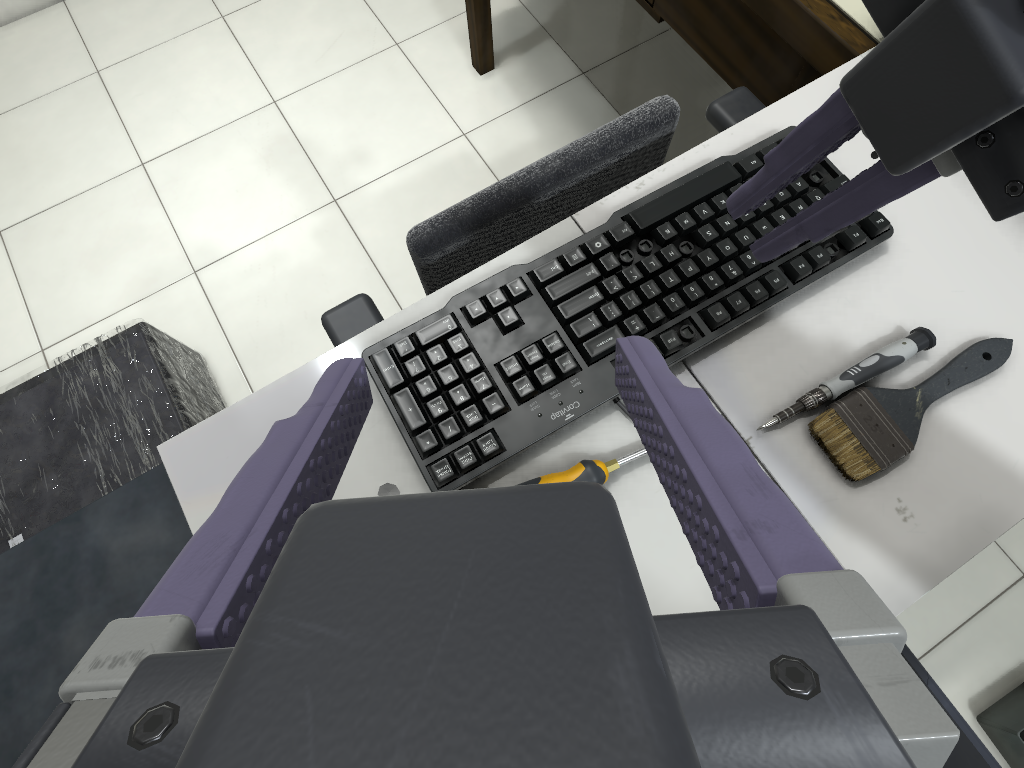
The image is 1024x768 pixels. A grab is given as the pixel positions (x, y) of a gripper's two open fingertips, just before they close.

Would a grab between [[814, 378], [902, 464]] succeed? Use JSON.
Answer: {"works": true}

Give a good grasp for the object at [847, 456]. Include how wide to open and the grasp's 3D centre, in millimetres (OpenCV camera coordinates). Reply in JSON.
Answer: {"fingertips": [[856, 346], [933, 434]], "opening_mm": 85, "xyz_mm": [302, 4, 405]}

